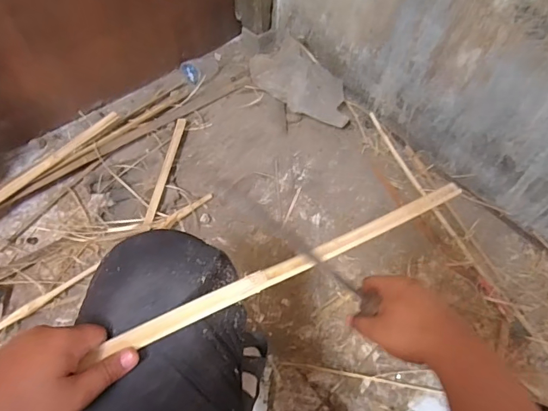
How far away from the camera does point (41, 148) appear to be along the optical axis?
1067 millimetres

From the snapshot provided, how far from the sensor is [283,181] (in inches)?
40.35

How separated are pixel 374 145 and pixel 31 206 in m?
0.808

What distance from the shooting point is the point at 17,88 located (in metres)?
0.969

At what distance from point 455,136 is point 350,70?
0.318m

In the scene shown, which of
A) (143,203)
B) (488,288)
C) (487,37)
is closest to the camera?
(487,37)

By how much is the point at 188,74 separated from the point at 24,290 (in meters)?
0.658

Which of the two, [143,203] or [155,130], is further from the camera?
[155,130]

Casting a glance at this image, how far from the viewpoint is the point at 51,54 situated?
975 mm

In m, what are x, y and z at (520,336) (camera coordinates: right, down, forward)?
(0.477, 0.253, 0.822)

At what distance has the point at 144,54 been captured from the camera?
1120mm

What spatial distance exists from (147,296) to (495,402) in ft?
1.057

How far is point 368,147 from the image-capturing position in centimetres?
107.9

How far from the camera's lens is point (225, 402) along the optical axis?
434 mm

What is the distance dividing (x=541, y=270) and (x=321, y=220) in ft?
1.565

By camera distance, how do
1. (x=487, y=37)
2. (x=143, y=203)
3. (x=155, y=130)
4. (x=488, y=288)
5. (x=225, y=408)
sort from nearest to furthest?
(x=225, y=408) → (x=487, y=37) → (x=488, y=288) → (x=143, y=203) → (x=155, y=130)

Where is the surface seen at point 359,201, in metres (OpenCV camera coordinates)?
(0.200, -0.008, 1.004)

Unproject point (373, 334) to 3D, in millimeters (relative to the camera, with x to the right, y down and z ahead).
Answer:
(99, 129, 429)

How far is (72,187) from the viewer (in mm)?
990

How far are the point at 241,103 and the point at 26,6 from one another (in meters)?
0.506

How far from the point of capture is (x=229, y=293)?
0.442 metres

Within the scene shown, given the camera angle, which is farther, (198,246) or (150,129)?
(150,129)

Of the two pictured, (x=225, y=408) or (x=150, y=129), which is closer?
(x=225, y=408)
